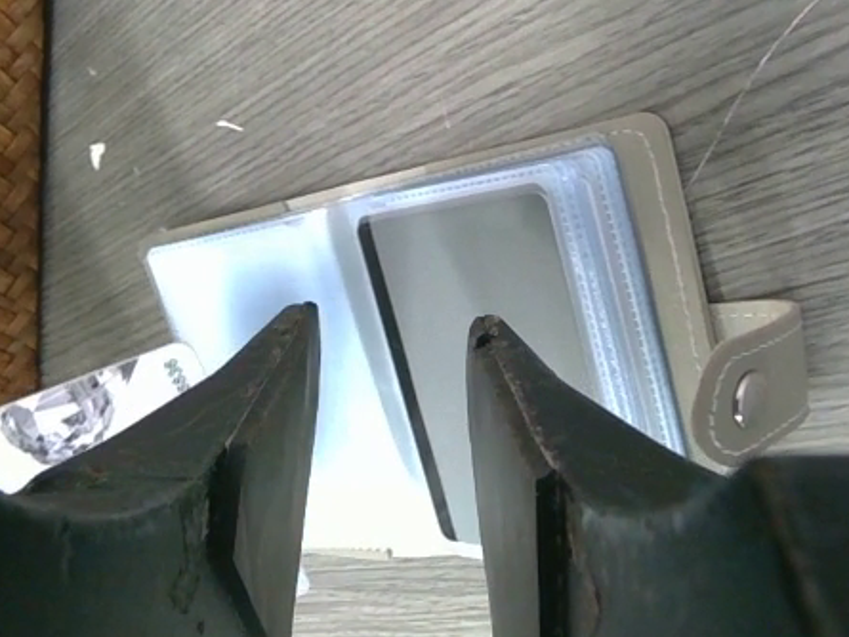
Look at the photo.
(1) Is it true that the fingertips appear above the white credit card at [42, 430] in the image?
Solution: yes
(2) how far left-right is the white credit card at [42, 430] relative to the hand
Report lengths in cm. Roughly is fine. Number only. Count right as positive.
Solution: -7
